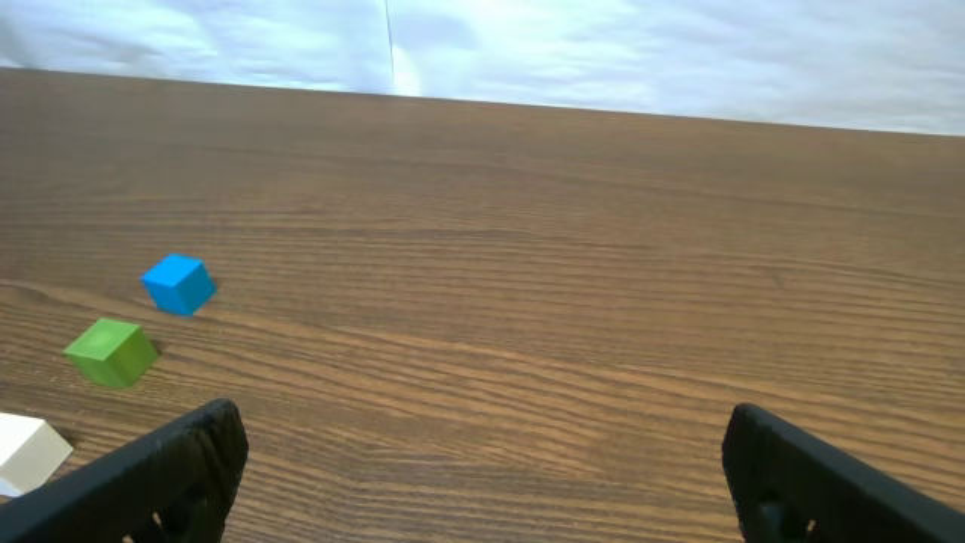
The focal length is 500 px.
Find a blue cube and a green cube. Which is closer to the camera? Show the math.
Blue cube: at (178, 284), depth ≈ 30.3 cm
Green cube: at (112, 353), depth ≈ 26.0 cm
Comparison: 26.0 < 30.3
Closer: green cube
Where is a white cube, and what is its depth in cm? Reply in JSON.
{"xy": [35, 450], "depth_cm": 22.4}
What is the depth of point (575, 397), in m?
0.270
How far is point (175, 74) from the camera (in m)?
0.643
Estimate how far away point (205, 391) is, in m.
0.271
